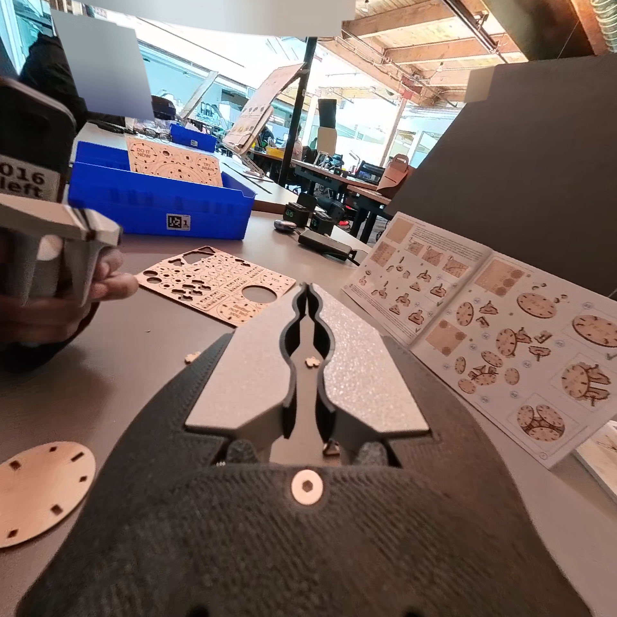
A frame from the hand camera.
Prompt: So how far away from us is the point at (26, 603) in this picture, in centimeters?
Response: 4.0cm

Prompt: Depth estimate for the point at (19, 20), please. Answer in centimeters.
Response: 390.6cm

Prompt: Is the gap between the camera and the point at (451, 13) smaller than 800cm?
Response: Yep

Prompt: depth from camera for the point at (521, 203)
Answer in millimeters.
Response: 339mm

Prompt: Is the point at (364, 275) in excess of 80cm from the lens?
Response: Nope

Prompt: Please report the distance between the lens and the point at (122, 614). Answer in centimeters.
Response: 3.7cm

